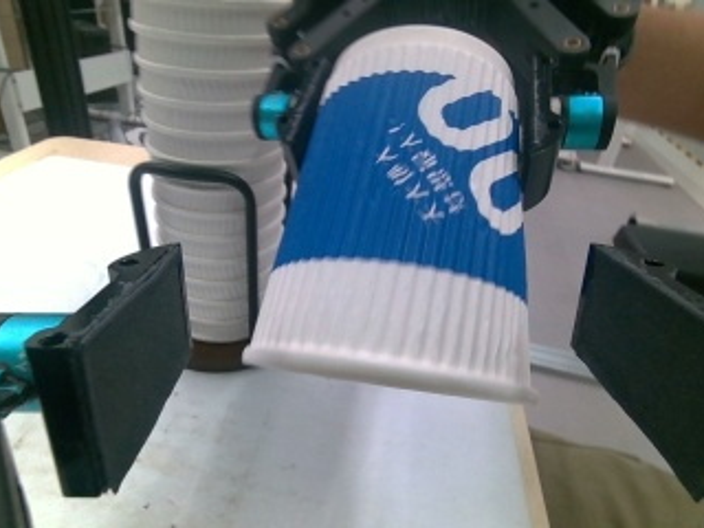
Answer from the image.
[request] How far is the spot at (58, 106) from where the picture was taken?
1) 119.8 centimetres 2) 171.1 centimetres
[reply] 1) 119.8 centimetres
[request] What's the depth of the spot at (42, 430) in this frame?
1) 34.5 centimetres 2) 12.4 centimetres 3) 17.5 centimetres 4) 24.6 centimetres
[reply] 4) 24.6 centimetres
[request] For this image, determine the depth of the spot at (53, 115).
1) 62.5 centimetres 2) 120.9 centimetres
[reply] 2) 120.9 centimetres
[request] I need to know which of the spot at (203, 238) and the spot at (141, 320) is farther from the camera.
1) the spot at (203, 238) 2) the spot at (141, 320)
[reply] 1) the spot at (203, 238)
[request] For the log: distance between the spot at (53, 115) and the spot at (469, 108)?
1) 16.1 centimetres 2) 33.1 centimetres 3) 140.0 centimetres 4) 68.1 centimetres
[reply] 3) 140.0 centimetres
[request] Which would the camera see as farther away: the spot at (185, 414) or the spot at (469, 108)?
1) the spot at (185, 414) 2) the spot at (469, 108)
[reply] 1) the spot at (185, 414)
